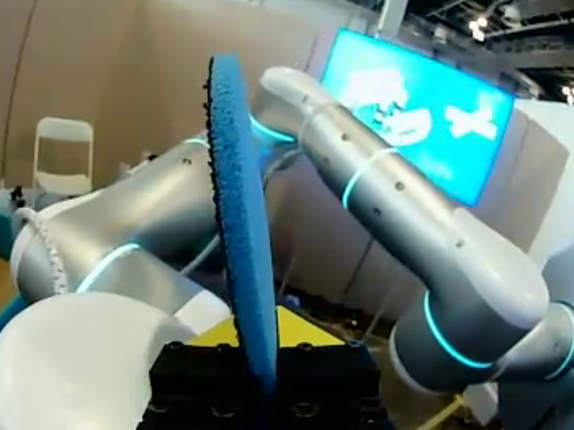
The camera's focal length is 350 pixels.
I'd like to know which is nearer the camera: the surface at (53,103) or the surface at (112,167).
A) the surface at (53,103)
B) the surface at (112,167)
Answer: A
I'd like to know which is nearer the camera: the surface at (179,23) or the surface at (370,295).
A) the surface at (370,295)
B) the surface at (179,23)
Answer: B
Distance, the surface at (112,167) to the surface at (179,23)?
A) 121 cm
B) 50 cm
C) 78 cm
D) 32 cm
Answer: A
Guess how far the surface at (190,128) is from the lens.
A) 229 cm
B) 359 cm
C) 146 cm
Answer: A
